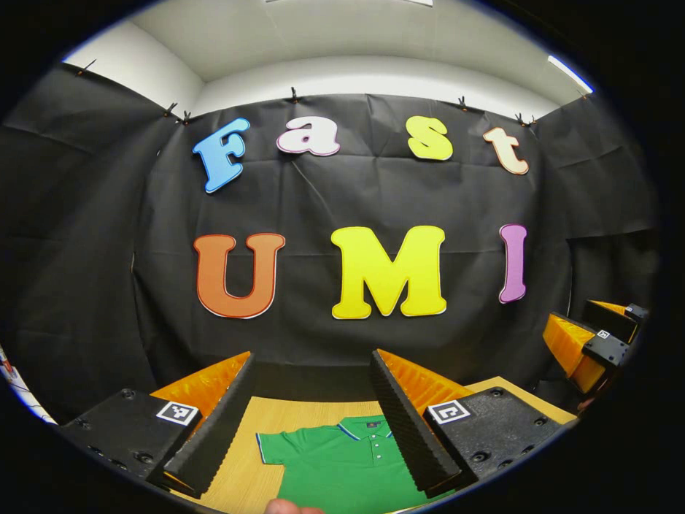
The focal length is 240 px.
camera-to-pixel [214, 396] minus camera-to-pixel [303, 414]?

-0.45 meters.

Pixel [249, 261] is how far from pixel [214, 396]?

0.60 meters.

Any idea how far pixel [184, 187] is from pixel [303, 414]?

0.96 meters.

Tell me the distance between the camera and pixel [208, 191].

0.69 meters.

